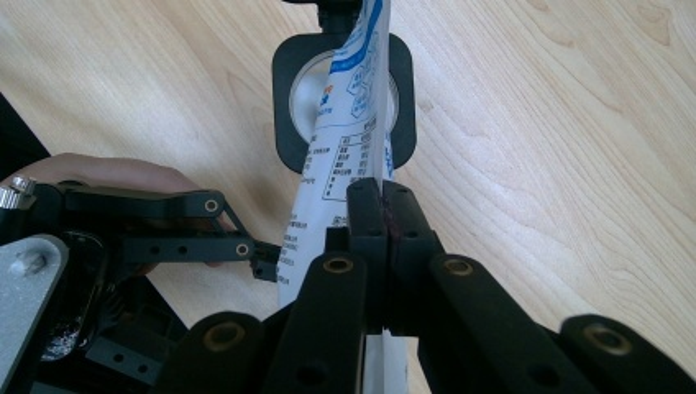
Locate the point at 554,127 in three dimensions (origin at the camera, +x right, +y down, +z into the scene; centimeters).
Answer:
(16.2, -5.4, 27.1)

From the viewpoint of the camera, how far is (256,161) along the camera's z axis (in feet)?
0.864

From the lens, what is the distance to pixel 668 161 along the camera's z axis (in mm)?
275

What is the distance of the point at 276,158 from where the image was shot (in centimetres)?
26.4

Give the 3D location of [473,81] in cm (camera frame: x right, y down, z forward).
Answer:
(9.9, -8.8, 26.8)

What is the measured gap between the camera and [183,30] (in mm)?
260

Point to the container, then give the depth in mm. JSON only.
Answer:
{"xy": [304, 94], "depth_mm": 183}

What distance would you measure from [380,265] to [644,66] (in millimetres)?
319

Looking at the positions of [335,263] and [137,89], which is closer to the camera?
[335,263]

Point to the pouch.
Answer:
(345, 130)

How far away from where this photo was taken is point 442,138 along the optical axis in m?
0.268

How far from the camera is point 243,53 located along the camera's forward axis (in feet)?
0.859

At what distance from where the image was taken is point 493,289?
0.215 feet

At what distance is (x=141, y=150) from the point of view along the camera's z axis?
260 millimetres

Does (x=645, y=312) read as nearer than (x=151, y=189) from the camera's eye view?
No

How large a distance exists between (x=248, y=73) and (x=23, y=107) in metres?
0.166

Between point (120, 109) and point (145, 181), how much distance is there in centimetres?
13.6

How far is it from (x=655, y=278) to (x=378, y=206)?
304 millimetres

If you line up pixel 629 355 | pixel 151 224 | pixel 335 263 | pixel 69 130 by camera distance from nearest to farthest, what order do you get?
1. pixel 629 355
2. pixel 335 263
3. pixel 151 224
4. pixel 69 130
